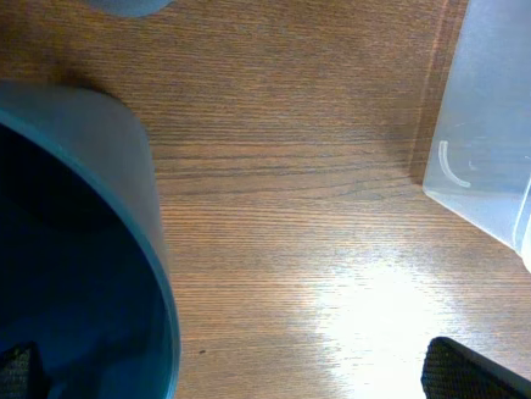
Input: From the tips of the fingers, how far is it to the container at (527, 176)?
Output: 14.6 cm
